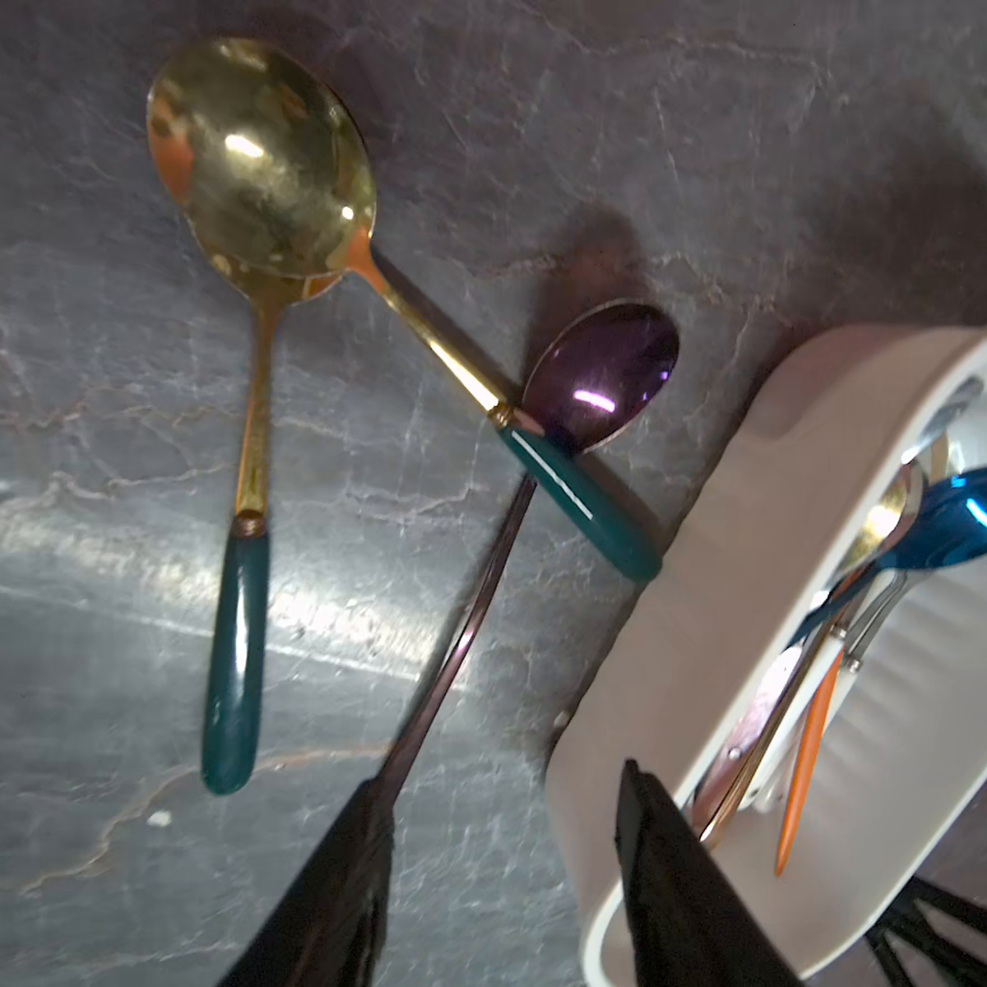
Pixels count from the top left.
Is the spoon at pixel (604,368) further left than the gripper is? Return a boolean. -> False
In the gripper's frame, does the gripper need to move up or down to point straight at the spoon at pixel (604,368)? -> Up
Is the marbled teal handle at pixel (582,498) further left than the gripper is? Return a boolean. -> False
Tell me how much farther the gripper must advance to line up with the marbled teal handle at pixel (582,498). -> 9.2 centimetres
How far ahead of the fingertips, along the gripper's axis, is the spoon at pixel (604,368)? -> 8.8 centimetres
